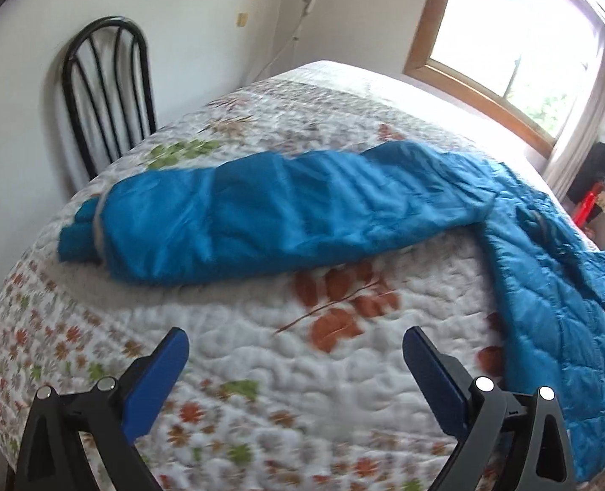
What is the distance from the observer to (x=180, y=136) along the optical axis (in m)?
0.293

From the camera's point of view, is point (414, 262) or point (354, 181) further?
point (354, 181)

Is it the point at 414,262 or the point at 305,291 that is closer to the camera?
the point at 305,291

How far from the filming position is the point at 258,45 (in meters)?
1.328

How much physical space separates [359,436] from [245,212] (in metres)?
0.161

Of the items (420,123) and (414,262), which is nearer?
(414,262)

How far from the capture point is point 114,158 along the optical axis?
69.3 cm

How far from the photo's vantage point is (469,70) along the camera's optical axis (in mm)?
1337

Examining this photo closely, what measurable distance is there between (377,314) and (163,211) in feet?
0.555

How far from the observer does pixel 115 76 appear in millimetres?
525

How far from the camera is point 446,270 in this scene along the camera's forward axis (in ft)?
0.678

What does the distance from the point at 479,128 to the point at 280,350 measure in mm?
1074

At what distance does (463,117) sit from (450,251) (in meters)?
0.915

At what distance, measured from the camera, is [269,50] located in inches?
57.78

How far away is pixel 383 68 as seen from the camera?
4.834 ft

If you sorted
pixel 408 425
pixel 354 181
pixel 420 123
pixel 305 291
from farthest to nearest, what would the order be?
pixel 420 123, pixel 354 181, pixel 305 291, pixel 408 425

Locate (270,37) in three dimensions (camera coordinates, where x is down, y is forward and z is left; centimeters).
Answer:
(-147.2, 139.7, 21.1)

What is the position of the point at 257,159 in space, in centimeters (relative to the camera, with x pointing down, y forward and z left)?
(-7.6, 21.9, 3.9)

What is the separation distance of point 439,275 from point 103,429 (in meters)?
0.236

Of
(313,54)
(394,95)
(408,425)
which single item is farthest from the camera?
(313,54)

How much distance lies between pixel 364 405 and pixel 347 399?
1.1 centimetres

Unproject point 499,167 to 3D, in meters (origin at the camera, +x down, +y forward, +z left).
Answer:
(-0.159, 0.390, -0.389)

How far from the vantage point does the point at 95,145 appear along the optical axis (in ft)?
1.922
